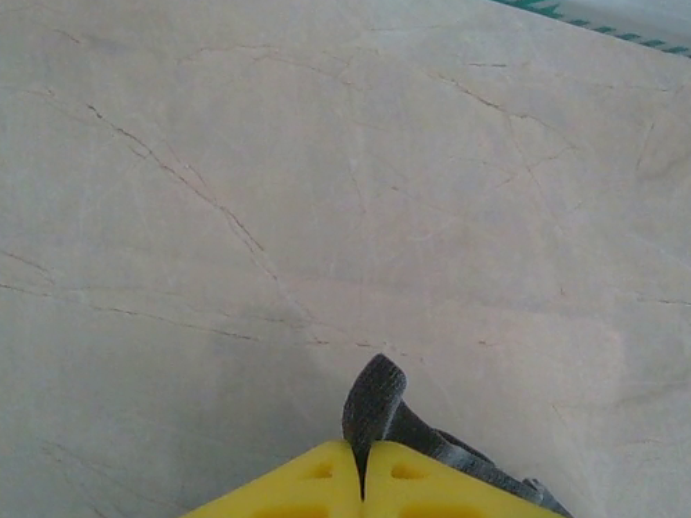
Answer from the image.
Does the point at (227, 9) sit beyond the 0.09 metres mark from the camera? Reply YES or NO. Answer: YES
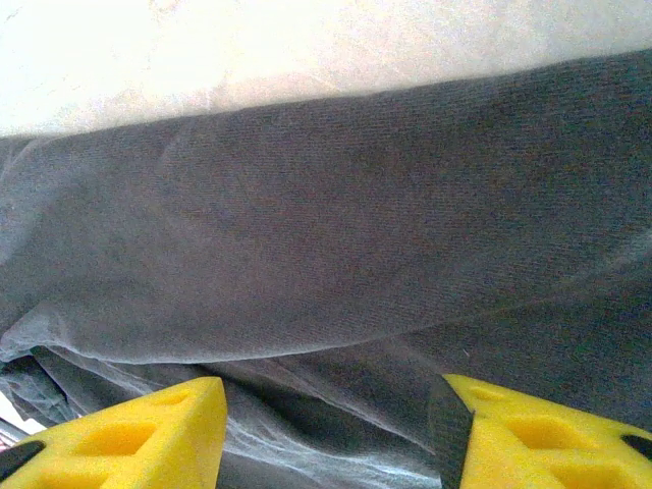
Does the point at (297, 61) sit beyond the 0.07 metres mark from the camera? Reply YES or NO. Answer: YES
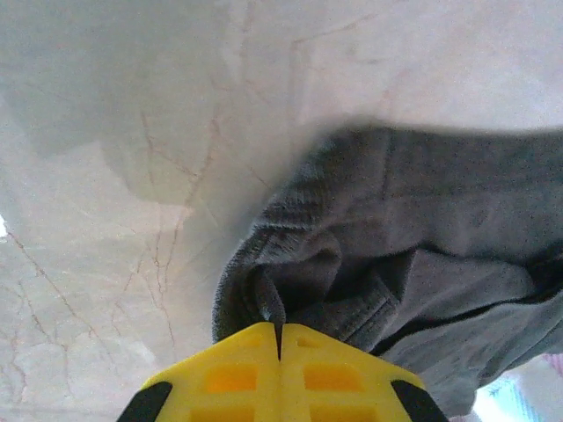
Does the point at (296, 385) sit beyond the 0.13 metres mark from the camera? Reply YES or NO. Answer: NO
